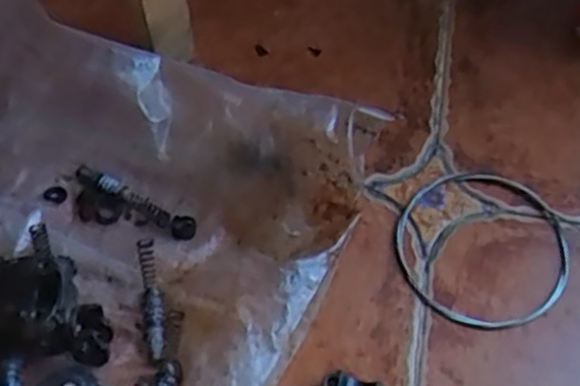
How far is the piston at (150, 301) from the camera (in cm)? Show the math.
Edges: (148, 239), (156, 364)
Physical size ~ 8.7 cm
Size in pixels = sqrt((156 - 148)**2 + (364 - 239)**2) = 125 px
Focal length ~ 720 px
Depth = focal length * physical size / size in pixels = 720 * 8.7 / 125 = 50.1 cm
